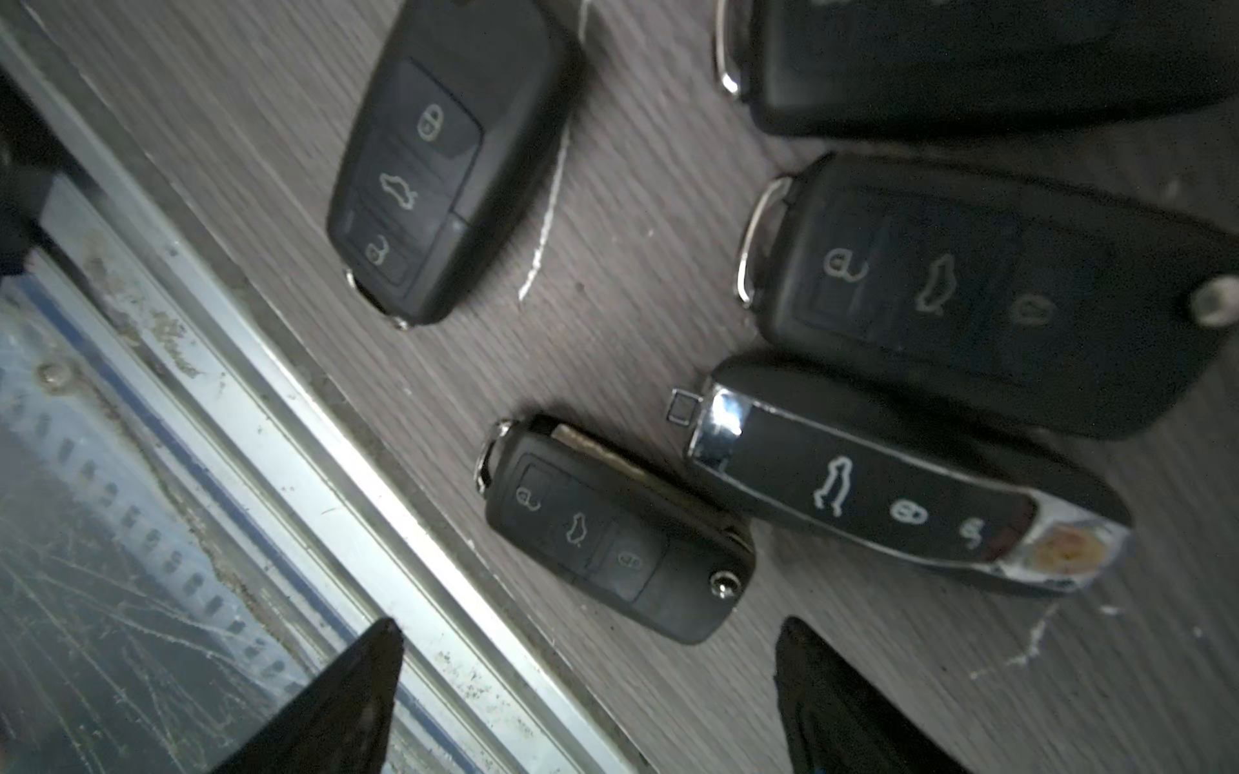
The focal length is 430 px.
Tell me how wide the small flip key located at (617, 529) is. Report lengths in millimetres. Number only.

32

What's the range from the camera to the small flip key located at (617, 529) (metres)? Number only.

0.094

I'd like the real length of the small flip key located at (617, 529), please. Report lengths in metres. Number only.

0.067

